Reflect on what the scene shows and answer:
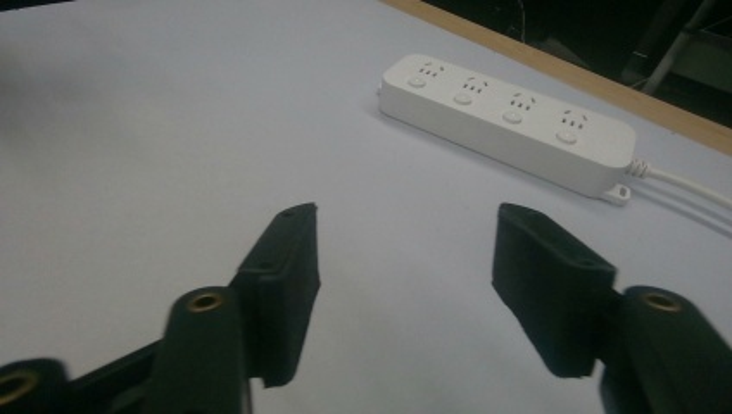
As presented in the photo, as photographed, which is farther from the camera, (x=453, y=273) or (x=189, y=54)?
(x=189, y=54)

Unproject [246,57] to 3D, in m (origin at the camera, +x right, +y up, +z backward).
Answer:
(-0.124, 0.155, -0.388)

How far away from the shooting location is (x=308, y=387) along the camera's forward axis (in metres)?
0.178

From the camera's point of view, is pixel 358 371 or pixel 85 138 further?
pixel 85 138

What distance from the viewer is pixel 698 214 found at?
27.7 cm

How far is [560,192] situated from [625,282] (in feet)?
0.256

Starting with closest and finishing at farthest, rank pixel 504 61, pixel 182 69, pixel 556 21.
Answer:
pixel 182 69 < pixel 504 61 < pixel 556 21

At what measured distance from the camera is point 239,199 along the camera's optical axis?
255 millimetres

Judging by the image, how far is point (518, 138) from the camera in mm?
280

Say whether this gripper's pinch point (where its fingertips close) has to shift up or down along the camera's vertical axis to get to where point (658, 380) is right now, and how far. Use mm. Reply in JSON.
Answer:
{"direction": "down", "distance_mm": 18}

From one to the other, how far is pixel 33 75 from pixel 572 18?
1.973m

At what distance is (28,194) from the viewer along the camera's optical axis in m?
0.243

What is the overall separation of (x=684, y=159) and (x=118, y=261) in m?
0.438

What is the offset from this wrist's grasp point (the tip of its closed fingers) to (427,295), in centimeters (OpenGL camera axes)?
(2.7, -4.5, -10.3)

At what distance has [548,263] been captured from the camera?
0.249ft

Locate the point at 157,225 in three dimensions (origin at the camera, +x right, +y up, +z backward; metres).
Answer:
(-0.130, -0.012, -0.234)

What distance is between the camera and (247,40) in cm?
41.7

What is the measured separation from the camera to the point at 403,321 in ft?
0.670

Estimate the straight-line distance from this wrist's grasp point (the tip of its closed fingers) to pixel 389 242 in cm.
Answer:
12.9

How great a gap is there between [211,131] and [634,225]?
327mm

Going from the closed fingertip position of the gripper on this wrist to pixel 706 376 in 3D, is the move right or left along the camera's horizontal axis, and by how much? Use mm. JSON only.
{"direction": "right", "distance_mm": 37}

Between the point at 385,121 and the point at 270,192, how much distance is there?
12.5cm

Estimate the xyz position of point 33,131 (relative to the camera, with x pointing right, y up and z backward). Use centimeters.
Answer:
(-25.4, 5.7, -28.6)

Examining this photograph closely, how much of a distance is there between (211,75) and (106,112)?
9.8 centimetres

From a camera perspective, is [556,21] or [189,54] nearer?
[189,54]

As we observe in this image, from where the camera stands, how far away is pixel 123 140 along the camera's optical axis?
0.288 m

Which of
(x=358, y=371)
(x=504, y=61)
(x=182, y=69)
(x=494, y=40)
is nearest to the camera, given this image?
(x=358, y=371)
